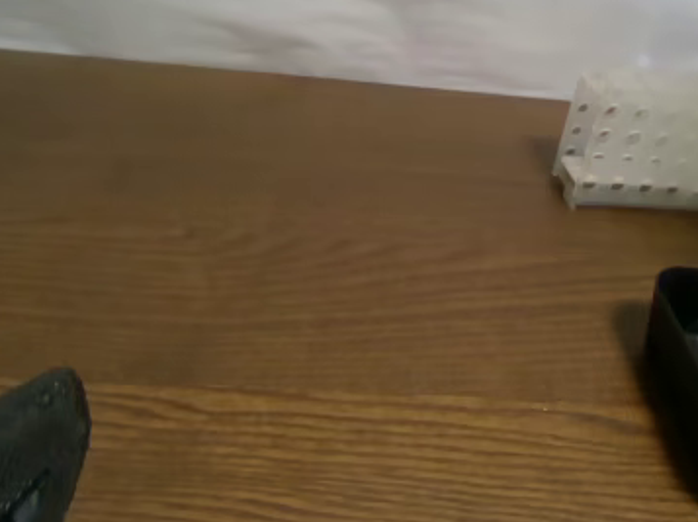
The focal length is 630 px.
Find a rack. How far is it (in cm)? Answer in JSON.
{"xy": [689, 147], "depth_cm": 45.9}
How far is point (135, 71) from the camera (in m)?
0.591
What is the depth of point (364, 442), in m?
0.285
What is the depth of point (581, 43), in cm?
61.9
